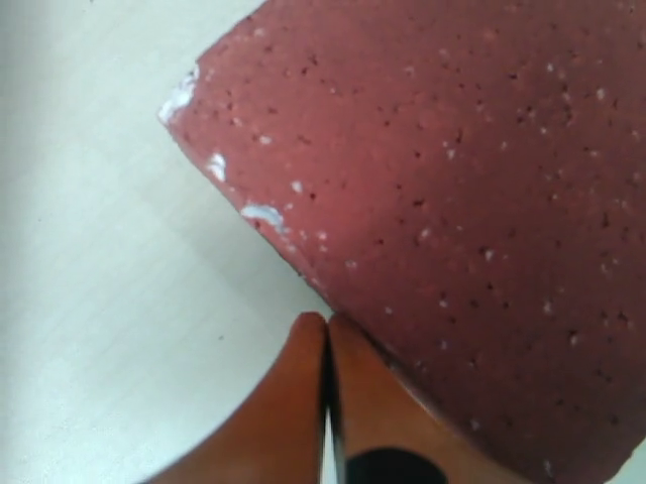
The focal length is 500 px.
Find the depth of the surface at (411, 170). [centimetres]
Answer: It's 10.3 cm away.
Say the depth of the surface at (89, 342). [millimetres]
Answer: Its depth is about 144 mm.
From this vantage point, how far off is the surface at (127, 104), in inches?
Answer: Estimated at 5.9 in.
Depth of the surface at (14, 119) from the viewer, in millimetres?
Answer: I'd estimate 144 mm.
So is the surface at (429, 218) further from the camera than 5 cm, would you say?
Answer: yes
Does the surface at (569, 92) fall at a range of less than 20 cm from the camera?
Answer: yes
